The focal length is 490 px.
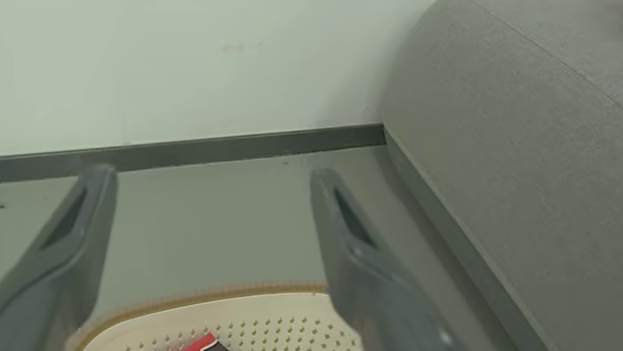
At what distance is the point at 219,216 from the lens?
740 mm

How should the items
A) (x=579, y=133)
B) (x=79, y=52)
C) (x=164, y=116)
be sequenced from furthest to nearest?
(x=164, y=116) → (x=79, y=52) → (x=579, y=133)

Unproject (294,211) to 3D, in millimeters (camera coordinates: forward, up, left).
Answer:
(777, -56, 25)

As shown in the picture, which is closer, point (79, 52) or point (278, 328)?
point (278, 328)

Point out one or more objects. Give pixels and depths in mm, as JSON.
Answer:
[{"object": "basket", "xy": [312, 344], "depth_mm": 529}]

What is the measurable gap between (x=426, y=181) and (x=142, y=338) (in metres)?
0.427

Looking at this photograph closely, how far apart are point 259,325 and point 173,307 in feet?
0.323

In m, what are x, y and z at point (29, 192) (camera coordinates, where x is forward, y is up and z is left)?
(0.693, -0.027, 0.433)

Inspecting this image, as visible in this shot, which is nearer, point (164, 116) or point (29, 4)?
point (29, 4)

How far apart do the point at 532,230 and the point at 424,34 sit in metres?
0.296

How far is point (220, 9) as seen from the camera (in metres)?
0.651

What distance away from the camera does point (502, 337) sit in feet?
2.218

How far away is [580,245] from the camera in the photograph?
0.508 metres

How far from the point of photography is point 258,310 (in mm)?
495

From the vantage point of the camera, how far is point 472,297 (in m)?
0.714

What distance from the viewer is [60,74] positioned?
2.041 feet

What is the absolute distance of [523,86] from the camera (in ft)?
1.853

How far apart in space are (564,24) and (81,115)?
61.6 cm
